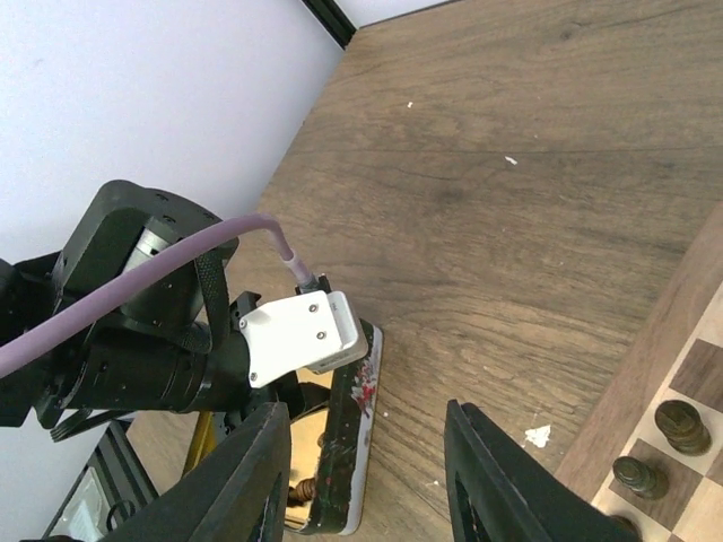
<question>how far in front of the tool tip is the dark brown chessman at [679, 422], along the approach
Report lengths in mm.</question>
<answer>68</answer>
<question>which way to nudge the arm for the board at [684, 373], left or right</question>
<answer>right</answer>
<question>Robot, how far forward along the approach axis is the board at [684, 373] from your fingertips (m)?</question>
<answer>0.115</answer>
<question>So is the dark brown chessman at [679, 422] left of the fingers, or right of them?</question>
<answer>right</answer>
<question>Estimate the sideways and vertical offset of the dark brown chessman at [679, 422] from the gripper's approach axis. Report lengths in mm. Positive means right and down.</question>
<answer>131, 63</answer>
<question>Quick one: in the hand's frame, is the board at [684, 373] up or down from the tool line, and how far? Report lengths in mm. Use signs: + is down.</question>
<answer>74</answer>
